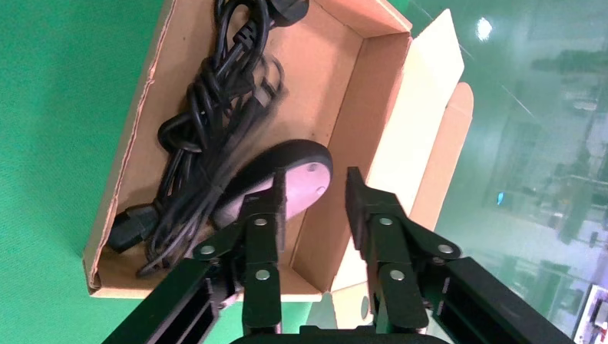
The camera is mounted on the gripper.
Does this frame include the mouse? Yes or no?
Yes.
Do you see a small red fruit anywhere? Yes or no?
No.
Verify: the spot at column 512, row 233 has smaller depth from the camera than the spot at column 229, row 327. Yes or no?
No.
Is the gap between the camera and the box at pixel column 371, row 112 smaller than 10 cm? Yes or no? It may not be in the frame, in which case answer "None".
No.
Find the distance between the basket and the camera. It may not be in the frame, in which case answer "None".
None
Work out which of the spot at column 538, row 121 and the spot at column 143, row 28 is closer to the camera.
The spot at column 143, row 28.
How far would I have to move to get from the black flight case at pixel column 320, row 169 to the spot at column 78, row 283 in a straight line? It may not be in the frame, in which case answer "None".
None
